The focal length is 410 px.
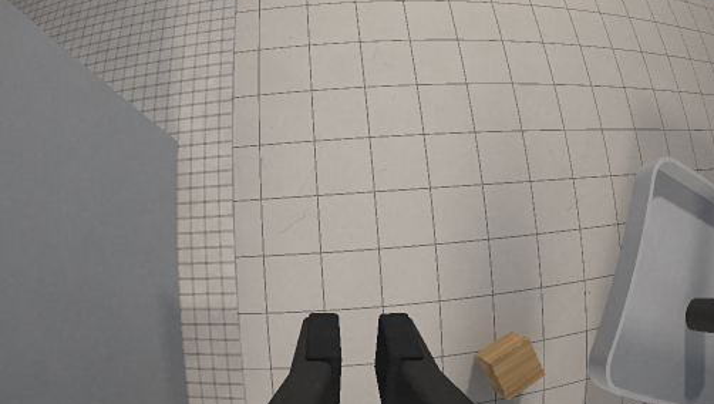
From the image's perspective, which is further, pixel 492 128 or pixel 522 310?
pixel 492 128

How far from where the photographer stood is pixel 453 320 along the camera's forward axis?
0.308 m

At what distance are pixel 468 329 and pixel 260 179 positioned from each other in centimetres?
20.3

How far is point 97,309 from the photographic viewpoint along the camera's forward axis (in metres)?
0.537

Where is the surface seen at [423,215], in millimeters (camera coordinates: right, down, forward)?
(52, 11, 320)

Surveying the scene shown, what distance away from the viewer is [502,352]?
27.6 centimetres

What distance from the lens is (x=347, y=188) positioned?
1.055 ft

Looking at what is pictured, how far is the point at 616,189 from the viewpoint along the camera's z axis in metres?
0.331

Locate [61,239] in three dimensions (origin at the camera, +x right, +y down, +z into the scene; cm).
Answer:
(-40.6, 5.4, 46.4)

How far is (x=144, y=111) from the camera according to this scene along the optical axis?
0.952 metres

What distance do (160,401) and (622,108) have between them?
899 mm

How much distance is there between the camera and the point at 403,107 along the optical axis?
33.4 cm

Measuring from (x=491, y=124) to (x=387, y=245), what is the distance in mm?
136

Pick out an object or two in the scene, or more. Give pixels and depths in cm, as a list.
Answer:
- tray (674, 273): 31.7 cm
- cube (511, 364): 27.0 cm
- cylinder (713, 315): 27.2 cm

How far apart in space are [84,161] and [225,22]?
2.084 ft

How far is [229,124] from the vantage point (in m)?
0.954

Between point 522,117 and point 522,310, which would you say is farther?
point 522,117
